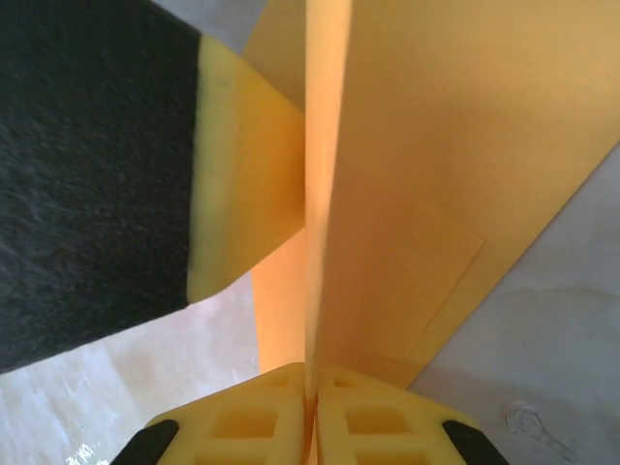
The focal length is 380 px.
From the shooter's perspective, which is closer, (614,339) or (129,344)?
(614,339)

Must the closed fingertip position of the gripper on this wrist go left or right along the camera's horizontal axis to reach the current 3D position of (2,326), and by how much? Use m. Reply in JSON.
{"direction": "left", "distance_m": 0.034}

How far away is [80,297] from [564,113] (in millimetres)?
89

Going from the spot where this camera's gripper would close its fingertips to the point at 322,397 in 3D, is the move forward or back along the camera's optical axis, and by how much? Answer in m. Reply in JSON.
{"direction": "back", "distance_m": 0.022}

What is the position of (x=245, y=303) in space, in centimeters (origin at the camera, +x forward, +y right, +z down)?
(11.7, -2.0, 2.1)

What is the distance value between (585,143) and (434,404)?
5.7 cm

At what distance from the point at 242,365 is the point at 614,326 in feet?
0.308

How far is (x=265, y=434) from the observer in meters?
0.070

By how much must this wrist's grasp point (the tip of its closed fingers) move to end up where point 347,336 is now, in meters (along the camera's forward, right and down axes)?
(0.006, 0.009, -0.009)

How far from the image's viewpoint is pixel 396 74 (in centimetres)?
9.2

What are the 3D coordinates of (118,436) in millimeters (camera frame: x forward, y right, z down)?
(151, -77, 80)

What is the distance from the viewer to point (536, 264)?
0.077 metres

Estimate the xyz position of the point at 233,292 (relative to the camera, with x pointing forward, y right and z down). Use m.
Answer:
(0.119, -0.024, 0.017)

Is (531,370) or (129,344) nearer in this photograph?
(531,370)

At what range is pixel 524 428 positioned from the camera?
0.258 feet

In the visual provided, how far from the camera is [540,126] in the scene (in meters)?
0.077

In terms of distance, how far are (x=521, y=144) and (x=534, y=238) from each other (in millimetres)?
20

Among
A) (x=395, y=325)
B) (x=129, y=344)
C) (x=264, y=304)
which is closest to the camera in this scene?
(x=395, y=325)

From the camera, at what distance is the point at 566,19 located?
7.4 centimetres

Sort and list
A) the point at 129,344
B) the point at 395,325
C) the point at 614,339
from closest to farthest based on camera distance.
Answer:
the point at 614,339 → the point at 395,325 → the point at 129,344

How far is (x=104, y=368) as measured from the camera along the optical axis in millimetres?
155

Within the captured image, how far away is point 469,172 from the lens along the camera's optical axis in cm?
8.4

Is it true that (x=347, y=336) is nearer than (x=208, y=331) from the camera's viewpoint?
Yes

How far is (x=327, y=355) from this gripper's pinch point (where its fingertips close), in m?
0.011

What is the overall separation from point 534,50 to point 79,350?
0.627ft

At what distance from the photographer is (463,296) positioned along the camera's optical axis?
0.278ft

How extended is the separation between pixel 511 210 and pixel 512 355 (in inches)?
1.20
